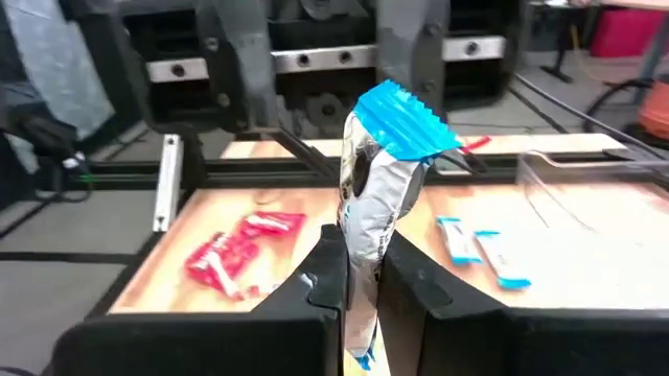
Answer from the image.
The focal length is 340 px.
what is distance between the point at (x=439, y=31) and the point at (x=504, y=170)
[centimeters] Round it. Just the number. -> 47
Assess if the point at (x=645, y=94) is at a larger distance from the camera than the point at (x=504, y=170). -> yes
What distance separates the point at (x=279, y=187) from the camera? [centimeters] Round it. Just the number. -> 56
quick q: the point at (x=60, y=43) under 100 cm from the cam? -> no
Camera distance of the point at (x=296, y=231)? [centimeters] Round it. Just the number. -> 46
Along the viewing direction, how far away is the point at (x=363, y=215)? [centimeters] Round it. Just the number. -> 8
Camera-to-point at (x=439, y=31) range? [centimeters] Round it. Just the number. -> 14
